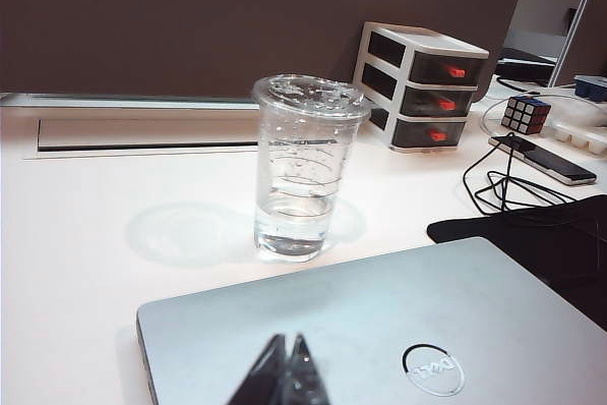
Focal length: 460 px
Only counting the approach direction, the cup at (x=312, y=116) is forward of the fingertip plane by 9.6 inches.
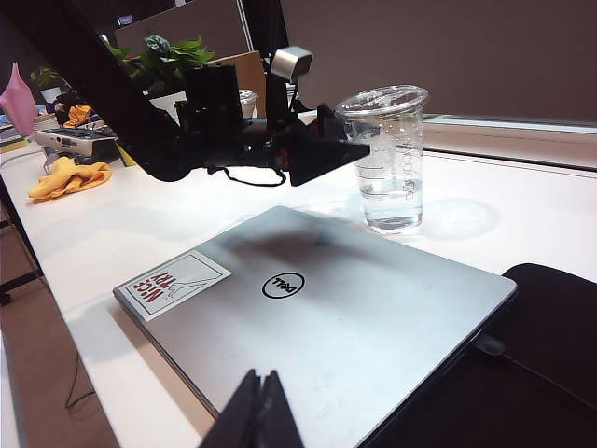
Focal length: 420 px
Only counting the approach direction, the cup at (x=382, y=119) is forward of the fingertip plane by 13.1 inches.
